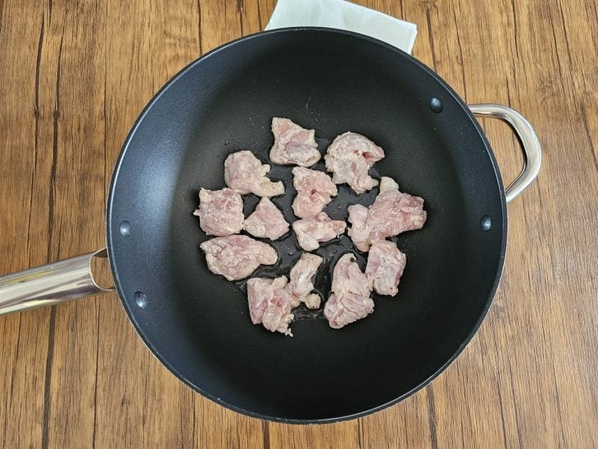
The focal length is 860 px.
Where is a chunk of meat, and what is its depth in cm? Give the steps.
Location: (386, 216)
Edge pixels: (349, 234), (422, 198)
Span in the image = sqrt((422 - 349)^2 + (234 - 198)^2) = 81 px
Physical span: about 6.8 cm
Distance from the camera = focal length * physical span / span in the image = 860 * 6.8 / 81 = 72.2 cm
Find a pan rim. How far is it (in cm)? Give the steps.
Location: (219, 400)
Edge pixels: (108, 210), (505, 249)
Span in the image = sqrt((505 - 108)^2 + (249 - 210)^2) = 399 px
Physical span: about 30.6 cm
Distance from the camera = focal length * physical span / span in the image = 860 * 30.6 / 399 = 66.0 cm
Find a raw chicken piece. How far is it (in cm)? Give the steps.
Location: (237, 256)
Edge pixels: (206, 256), (278, 256)
Span in the image = 278 - 206 = 72 px
Physical span: about 6.0 cm
Distance from the camera = focal length * physical span / span in the image = 860 * 6.0 / 72 = 71.7 cm
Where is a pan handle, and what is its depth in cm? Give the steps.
Location: (524, 141)
Edge pixels: (498, 104), (532, 182)
Span in the image = sqrt((532 - 498)^2 + (182 - 104)^2) = 85 px
Physical span: about 6.6 cm
Distance from the camera = focal length * physical span / span in the image = 860 * 6.6 / 85 = 66.8 cm
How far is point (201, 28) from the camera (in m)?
0.783
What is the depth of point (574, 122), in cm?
77.0
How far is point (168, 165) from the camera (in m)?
0.717
